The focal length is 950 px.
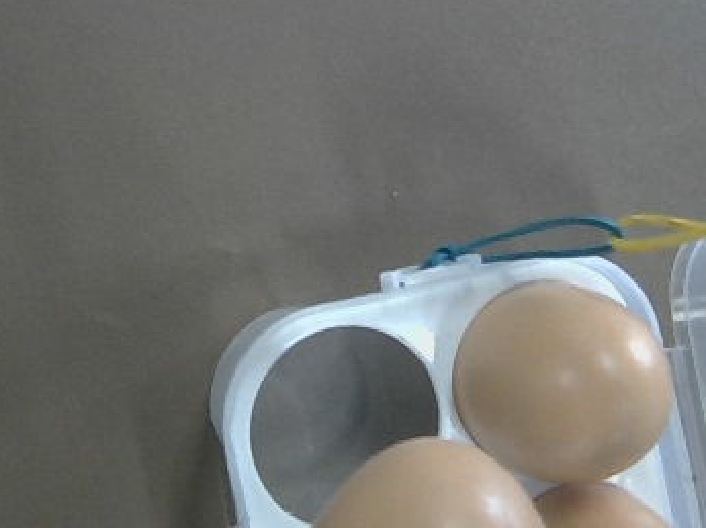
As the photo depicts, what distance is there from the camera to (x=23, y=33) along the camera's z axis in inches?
8.59

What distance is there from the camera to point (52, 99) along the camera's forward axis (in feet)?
0.72

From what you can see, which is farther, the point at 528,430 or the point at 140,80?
the point at 140,80

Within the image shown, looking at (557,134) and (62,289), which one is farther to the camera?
(557,134)

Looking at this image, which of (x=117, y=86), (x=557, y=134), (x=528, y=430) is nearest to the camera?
(x=528, y=430)

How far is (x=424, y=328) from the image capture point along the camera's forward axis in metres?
0.21

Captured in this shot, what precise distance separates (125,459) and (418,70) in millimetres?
120

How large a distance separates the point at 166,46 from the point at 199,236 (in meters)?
0.05

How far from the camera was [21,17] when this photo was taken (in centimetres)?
21.8

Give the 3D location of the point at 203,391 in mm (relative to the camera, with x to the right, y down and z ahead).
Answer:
(-36, 30, 229)

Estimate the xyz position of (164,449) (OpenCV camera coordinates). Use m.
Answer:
(-0.044, 0.043, 0.227)

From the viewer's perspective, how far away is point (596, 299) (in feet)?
0.68

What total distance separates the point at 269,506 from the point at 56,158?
0.09 meters

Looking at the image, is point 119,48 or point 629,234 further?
point 629,234

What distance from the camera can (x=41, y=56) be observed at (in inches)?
8.63

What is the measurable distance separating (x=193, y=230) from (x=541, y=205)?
0.306 feet

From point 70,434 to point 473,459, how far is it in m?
0.11

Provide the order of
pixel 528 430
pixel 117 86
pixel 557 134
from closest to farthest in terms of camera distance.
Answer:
pixel 528 430 < pixel 117 86 < pixel 557 134

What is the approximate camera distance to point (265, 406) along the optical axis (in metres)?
0.23

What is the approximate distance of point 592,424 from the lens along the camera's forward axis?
0.20 m

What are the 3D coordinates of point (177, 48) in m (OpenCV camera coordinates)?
(-0.043, -0.052, 0.228)

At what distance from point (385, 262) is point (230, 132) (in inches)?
2.02

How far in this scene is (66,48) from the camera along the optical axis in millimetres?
221
